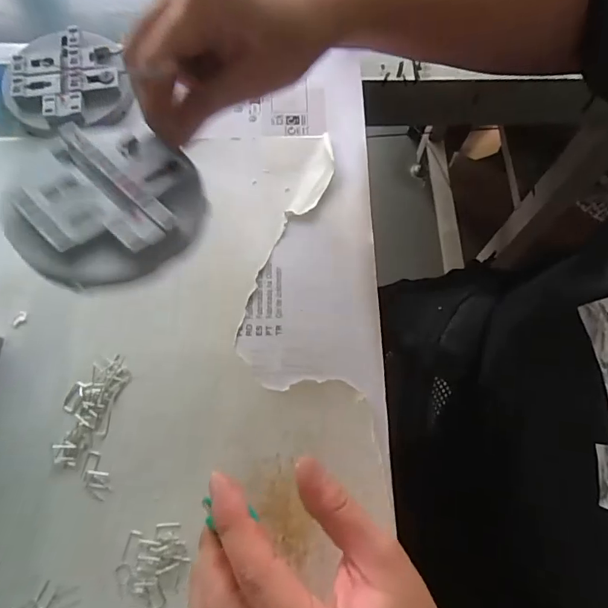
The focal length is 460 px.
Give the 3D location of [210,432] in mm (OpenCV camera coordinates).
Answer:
(-62, 86, 306)

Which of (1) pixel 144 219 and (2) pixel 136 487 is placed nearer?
(1) pixel 144 219

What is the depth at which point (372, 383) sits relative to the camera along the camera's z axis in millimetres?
315

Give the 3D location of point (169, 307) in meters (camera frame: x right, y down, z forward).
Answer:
(-0.098, 0.003, 0.333)

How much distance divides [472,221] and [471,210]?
26 mm

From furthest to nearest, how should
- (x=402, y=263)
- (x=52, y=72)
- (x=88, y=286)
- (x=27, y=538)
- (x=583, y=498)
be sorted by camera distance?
(x=402, y=263) → (x=52, y=72) → (x=583, y=498) → (x=27, y=538) → (x=88, y=286)

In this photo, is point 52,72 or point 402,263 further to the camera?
point 402,263

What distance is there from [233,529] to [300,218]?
0.23 meters

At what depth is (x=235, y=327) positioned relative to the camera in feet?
1.09

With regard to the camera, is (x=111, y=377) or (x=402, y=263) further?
(x=402, y=263)

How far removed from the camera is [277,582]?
196mm

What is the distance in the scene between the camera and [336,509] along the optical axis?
0.23 metres

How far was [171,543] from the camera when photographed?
28.4 centimetres

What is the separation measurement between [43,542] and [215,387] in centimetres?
13.7

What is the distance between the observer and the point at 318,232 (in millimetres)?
357

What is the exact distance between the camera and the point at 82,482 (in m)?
0.29

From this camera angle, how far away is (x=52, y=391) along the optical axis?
0.32 metres

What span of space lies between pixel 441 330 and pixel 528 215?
0.35m

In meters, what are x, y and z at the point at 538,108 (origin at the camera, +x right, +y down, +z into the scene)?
(0.231, -0.192, 0.442)

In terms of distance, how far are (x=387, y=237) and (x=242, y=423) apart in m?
1.20

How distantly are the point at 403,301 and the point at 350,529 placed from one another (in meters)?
0.24

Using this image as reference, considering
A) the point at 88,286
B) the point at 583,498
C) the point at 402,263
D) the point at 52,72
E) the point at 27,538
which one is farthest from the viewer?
the point at 402,263

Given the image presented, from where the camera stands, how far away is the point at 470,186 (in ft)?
3.46
